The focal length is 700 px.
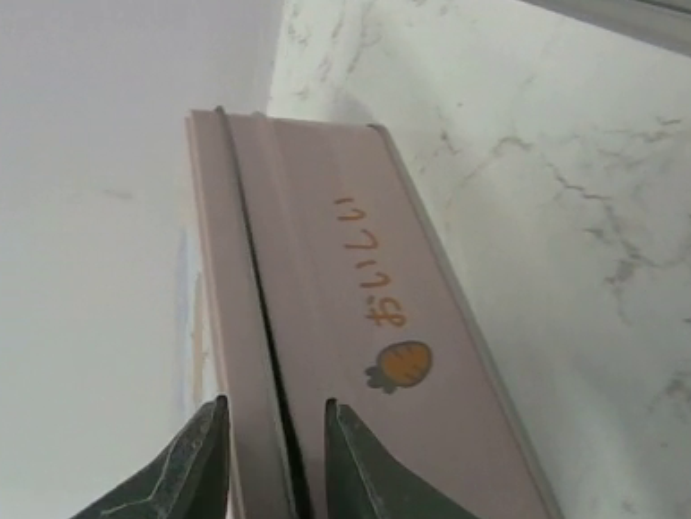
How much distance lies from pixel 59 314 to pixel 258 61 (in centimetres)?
21.4

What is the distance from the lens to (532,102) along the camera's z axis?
7.06 inches

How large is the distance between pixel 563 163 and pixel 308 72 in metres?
0.200

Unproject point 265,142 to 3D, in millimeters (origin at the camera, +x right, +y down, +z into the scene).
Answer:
(-27, -39, 237)

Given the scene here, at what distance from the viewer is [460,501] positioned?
0.510ft

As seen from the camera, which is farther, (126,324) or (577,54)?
(126,324)

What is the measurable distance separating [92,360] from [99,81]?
199 mm

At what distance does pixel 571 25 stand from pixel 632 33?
19mm

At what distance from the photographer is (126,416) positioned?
1.702 feet

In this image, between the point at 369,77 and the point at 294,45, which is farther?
the point at 294,45

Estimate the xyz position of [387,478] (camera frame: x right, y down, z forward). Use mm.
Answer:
(6, 31, 98)

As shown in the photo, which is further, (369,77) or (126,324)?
(126,324)

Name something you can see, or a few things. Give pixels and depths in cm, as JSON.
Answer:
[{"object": "carrot", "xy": [405, 364], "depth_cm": 18.0}]

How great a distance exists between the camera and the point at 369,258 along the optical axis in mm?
206

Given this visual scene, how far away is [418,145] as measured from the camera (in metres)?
0.234

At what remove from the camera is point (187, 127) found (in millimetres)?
236

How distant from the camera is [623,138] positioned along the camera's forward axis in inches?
5.91

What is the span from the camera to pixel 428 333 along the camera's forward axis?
0.189 metres
